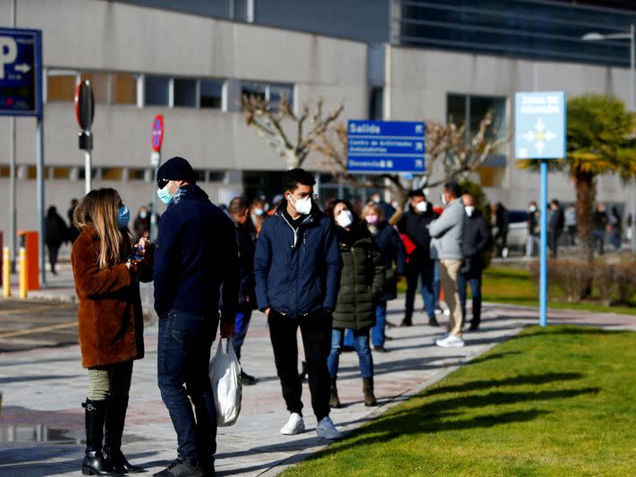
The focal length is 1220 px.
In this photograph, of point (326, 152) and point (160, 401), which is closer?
point (160, 401)

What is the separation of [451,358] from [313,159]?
108 ft

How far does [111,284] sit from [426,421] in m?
3.31

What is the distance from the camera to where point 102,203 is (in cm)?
745

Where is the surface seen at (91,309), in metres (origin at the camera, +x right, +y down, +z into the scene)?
(-1.38, 0.43, 7.44)

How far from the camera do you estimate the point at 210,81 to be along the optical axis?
150 ft

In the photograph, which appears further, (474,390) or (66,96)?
(66,96)

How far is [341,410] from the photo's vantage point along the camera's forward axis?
10.5m

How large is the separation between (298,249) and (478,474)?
230cm

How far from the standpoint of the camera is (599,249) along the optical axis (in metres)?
45.4

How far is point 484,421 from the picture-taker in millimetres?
9628

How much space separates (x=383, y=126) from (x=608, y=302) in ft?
20.4

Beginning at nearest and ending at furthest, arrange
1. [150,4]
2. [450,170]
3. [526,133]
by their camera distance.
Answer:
[526,133] → [450,170] → [150,4]

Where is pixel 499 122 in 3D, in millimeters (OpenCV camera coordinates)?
(8303, -5317, 55608)

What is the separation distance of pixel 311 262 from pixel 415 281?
9282mm

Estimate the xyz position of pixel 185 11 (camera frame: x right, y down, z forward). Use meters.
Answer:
(-5.08, -8.72, 46.80)

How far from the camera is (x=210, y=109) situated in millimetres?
45605

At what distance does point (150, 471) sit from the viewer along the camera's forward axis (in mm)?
7745

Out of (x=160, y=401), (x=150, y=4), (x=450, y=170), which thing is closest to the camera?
(x=160, y=401)

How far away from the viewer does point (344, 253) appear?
1113cm

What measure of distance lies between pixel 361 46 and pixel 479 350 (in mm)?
36153

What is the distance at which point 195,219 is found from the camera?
7289 millimetres

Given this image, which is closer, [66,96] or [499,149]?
[66,96]
